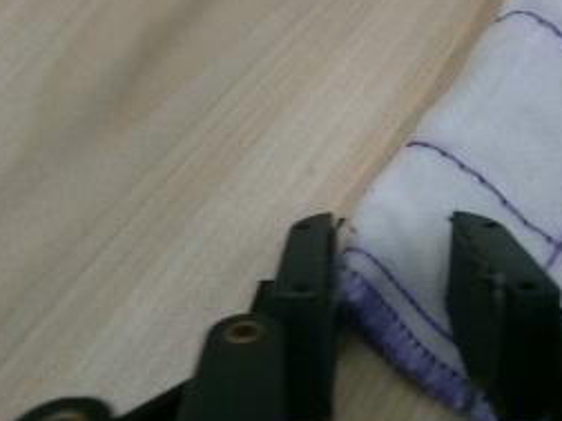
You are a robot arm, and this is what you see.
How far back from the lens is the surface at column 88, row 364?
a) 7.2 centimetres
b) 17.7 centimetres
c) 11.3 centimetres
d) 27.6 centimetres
c) 11.3 centimetres
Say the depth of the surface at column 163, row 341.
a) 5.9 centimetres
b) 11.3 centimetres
b) 11.3 centimetres
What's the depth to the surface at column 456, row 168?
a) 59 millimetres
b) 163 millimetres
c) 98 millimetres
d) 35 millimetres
c) 98 millimetres
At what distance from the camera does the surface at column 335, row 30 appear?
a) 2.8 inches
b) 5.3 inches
b) 5.3 inches
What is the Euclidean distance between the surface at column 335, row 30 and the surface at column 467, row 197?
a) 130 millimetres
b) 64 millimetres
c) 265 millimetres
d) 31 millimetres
b) 64 millimetres
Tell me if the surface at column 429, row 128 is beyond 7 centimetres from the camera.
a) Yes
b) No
a) Yes
